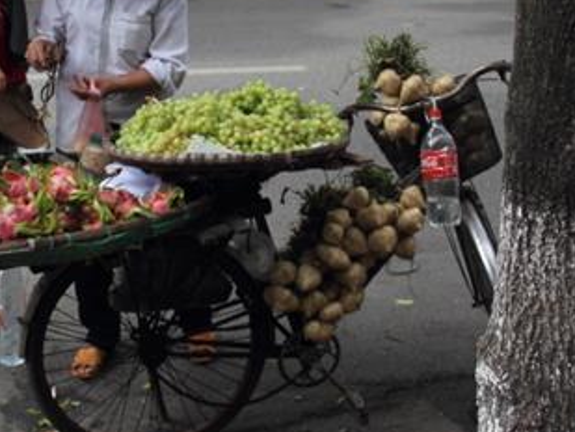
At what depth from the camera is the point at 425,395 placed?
4.37 metres

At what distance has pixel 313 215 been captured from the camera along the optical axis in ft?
12.7

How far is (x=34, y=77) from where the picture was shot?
8102mm

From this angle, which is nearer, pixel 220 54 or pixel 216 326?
pixel 216 326

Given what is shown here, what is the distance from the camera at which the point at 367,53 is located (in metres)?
4.10

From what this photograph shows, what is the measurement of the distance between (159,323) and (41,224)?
2.14ft

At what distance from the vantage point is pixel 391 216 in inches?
153

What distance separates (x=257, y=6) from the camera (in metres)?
12.3

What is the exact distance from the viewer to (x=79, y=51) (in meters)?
4.12

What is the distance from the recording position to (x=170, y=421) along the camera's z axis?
160 inches

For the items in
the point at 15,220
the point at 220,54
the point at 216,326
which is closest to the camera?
the point at 15,220

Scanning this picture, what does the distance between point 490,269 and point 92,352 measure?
4.44 ft

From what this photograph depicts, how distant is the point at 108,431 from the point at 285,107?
3.96 feet

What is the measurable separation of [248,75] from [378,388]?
4833 mm

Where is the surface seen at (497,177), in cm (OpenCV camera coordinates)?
(109, -20, 660)

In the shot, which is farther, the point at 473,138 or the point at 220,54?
the point at 220,54

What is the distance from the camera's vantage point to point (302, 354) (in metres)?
3.94

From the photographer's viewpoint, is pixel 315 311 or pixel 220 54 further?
pixel 220 54

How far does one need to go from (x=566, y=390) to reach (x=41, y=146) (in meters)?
2.14

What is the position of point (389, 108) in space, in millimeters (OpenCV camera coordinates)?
(319, -337, 3919)

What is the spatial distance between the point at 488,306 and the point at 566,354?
1.58 metres

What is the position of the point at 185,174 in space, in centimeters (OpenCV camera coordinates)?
(-29, -12, 354)

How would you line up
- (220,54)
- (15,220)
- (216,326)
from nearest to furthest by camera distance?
(15,220) < (216,326) < (220,54)
